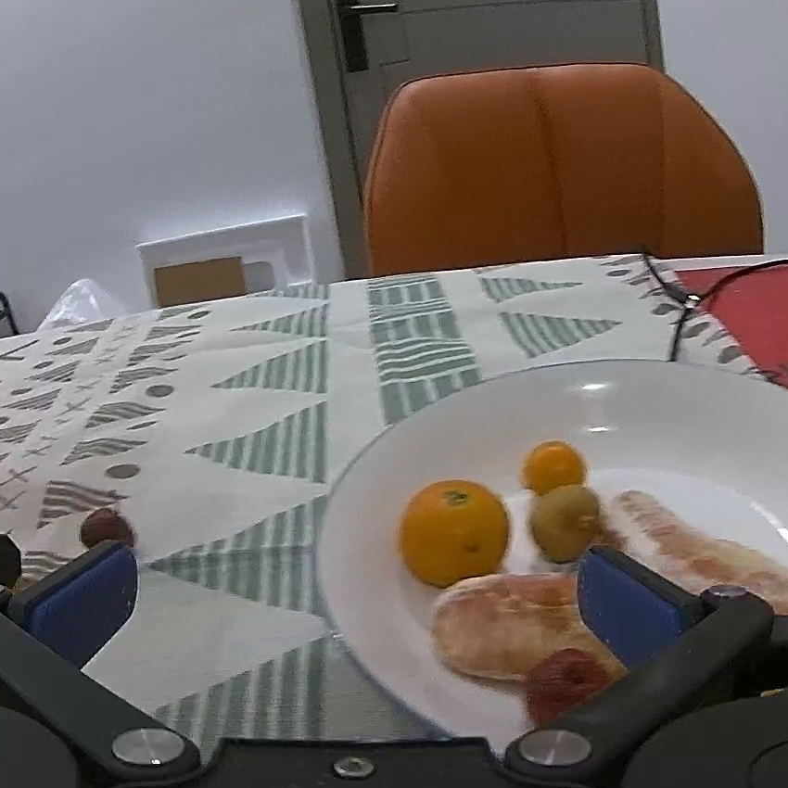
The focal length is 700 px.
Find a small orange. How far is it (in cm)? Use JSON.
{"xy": [454, 525], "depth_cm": 22.3}
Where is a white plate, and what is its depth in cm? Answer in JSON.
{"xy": [748, 463], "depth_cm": 24.3}
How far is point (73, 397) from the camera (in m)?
0.448
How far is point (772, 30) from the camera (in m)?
0.957
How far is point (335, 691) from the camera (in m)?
0.207
